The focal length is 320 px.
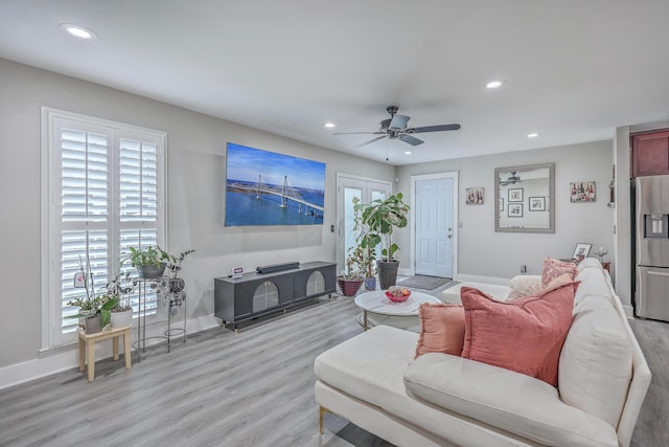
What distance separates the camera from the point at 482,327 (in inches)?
59.2

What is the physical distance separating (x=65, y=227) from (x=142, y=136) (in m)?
1.09

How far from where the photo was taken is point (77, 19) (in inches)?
78.0

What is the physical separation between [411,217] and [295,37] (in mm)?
5442

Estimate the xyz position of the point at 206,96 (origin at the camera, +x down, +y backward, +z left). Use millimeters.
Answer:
(-1276, -3254, 1292)

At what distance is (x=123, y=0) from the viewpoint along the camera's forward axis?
5.90ft

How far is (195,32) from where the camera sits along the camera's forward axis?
6.97 feet

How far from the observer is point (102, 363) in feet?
9.55

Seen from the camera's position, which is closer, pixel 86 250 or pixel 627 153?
pixel 86 250

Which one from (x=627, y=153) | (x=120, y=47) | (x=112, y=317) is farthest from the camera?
(x=627, y=153)

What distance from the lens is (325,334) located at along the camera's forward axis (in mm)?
3582

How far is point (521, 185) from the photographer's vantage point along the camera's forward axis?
5.75 m

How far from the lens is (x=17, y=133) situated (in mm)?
2547

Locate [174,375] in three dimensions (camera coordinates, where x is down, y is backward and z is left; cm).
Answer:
(127, -270, 134)

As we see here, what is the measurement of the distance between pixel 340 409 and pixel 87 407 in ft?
6.01

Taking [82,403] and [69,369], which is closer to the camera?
[82,403]

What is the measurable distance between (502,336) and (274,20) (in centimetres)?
217

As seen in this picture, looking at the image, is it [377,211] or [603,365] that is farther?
[377,211]

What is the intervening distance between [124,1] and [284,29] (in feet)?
2.95

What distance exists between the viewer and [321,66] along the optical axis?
2.61m

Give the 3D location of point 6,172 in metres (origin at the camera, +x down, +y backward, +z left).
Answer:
(-0.40, -2.51, 2.55)

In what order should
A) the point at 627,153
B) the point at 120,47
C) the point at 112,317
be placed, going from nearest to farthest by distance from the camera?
1. the point at 120,47
2. the point at 112,317
3. the point at 627,153

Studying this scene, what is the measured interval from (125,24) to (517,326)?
110 inches
